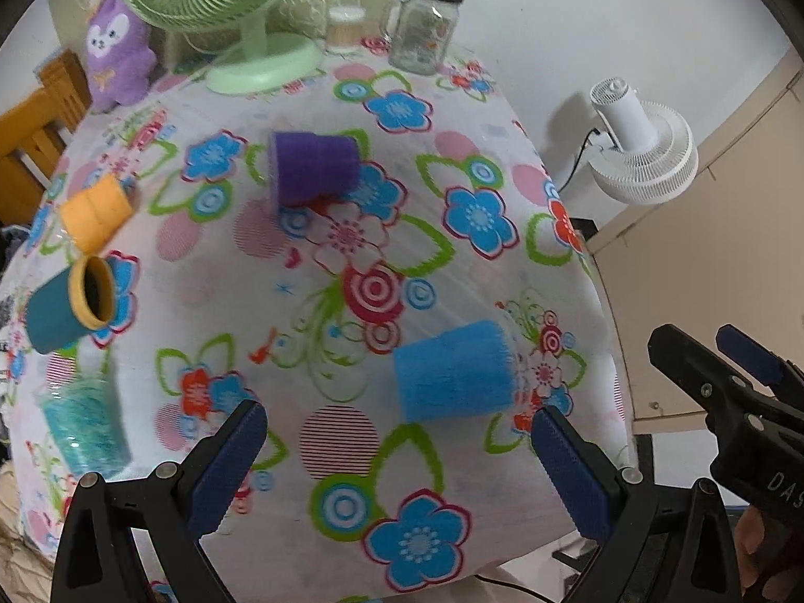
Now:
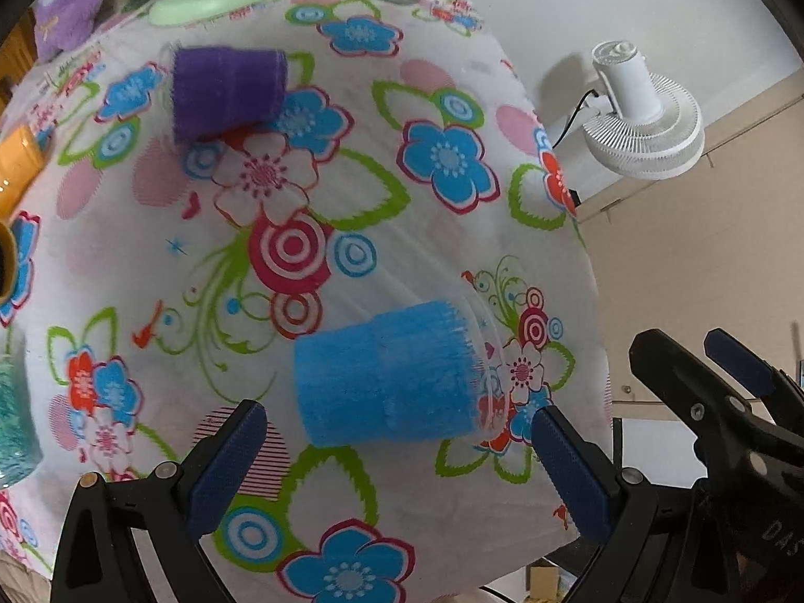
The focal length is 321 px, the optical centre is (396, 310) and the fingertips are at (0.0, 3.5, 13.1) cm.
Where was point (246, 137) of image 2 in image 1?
[328, 205]
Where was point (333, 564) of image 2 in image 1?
[407, 529]
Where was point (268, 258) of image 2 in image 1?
[358, 298]
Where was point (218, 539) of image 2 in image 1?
[314, 513]
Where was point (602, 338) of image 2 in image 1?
[608, 346]
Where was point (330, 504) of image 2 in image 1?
[407, 477]
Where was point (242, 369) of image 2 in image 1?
[344, 377]
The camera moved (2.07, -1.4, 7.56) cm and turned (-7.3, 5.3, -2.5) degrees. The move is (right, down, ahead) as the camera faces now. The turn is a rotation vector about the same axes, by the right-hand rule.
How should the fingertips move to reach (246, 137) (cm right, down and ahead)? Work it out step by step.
In image 1: (328, 205)
Lens distortion: too large to triangulate
Depth by eye ≈ 17.7 cm
Right of the camera ≈ -10.1 cm
Down from the camera ≈ -11.8 cm
From the fingertips = (right, down, depth) - fingertips = (-10.1, -11.8, 17.7) - (0.0, 3.5, 13.1) = (-10.1, -15.3, 4.6) cm
Is that point where the fingertips would close? no
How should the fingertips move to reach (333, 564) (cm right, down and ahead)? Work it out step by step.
In image 1: (407, 529)
Lens distortion: too large to triangulate
Depth by eye ≈ 14.7 cm
Right of the camera ≈ -3.8 cm
Down from the camera ≈ 15.5 cm
From the fingertips = (right, down, depth) - fingertips = (-3.8, 15.5, 14.7) - (0.0, 3.5, 13.1) = (-3.8, 12.0, 1.6) cm
Is that point where the fingertips would close? no
